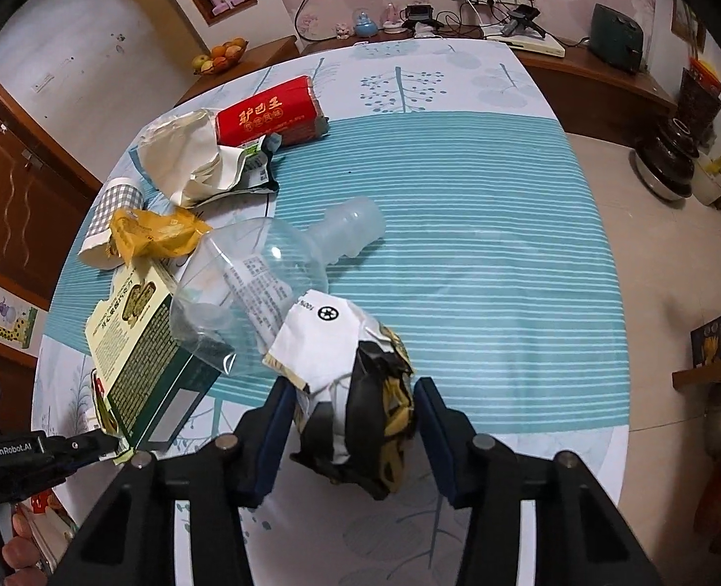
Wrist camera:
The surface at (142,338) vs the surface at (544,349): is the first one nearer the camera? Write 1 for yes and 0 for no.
0
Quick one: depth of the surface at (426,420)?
0.095 meters.
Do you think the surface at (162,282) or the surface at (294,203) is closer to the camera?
The surface at (162,282).
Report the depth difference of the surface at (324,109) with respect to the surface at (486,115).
0.047 meters.
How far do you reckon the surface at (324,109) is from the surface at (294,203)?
0.121 meters.
